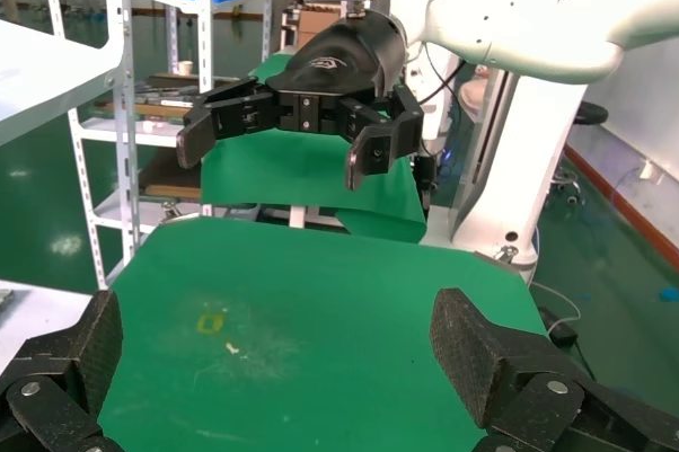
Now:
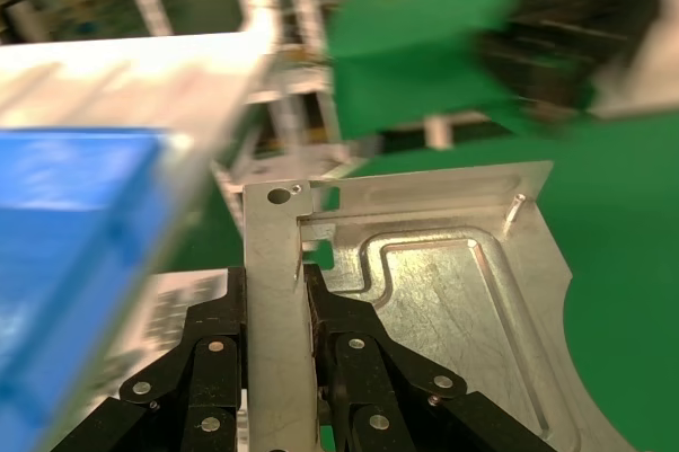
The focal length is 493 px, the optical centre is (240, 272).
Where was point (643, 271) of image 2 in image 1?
[386, 373]
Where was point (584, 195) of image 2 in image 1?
[366, 298]
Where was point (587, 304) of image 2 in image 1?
[332, 392]
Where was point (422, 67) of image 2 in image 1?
[292, 160]
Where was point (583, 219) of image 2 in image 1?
[358, 317]
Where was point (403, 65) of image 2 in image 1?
[276, 153]
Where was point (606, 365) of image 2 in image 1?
[326, 450]
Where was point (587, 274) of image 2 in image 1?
[342, 365]
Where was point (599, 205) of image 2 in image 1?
[374, 309]
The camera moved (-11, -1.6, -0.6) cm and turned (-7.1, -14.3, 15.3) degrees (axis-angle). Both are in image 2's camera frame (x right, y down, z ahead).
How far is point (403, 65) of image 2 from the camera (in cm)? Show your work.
In image 1: (276, 153)
Lens distortion: small
With the camera's turn undone = (276, 153) rotated by (7.1, 14.3, -15.3) degrees = (362, 57)
Parallax in x = 362 - 403 = -41 px
Pixels from centre = 362 - 240 = 122 px
Depth = (focal length * move right - pixels from centre * move ahead) / parallax = (493 * (-11) - 122 * (-0.6)) / (-41) = (-5423 - (-73.2)) / (-41) = -5349.8 / (-41) = 130.5 cm
